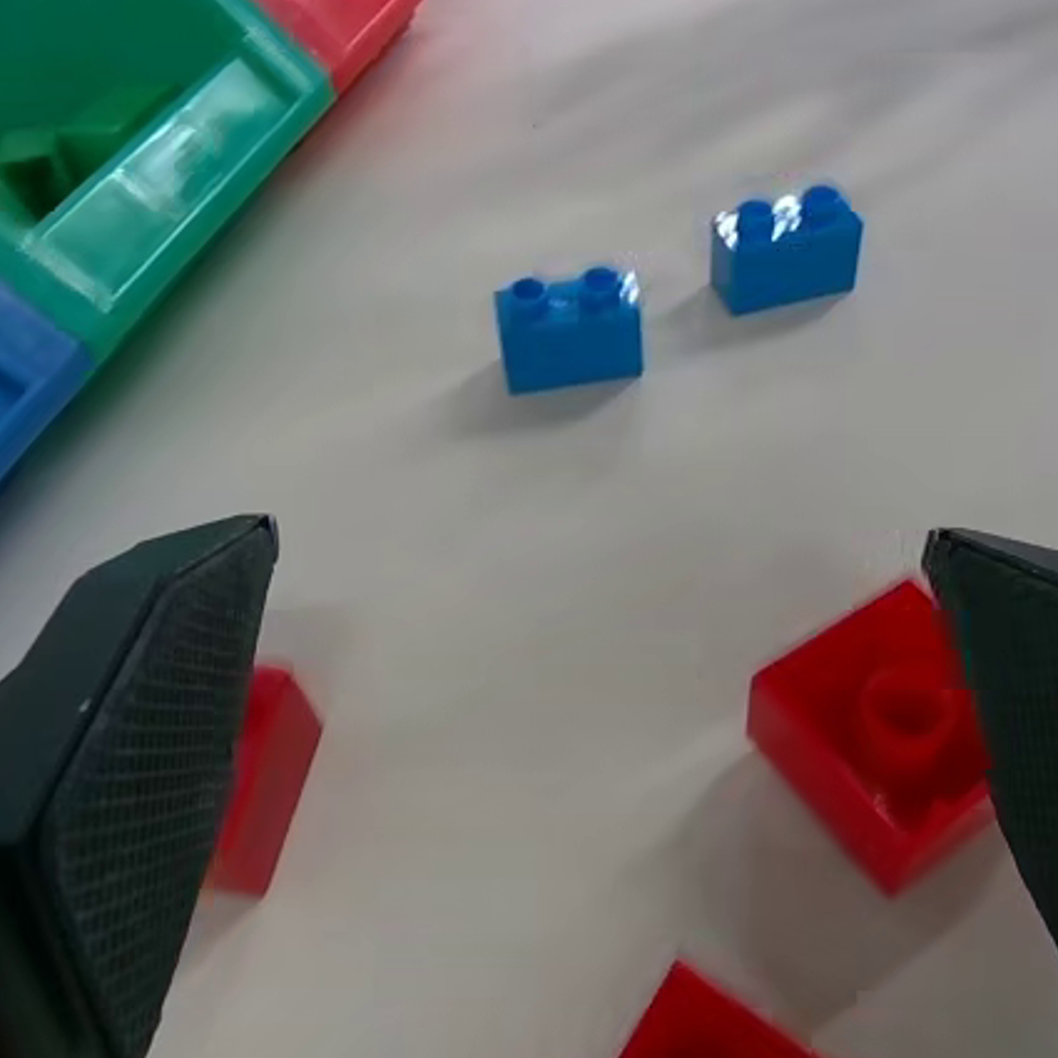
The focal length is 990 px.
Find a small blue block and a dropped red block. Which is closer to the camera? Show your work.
Small blue block: at (785, 252), depth ≈ 22.3 cm
Dropped red block: at (862, 715), depth ≈ 13.6 cm
Compare the depths: 13.6 < 22.3
Closer to the camera: dropped red block
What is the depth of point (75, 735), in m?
0.063
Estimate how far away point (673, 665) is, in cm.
16.8
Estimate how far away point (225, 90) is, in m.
0.271
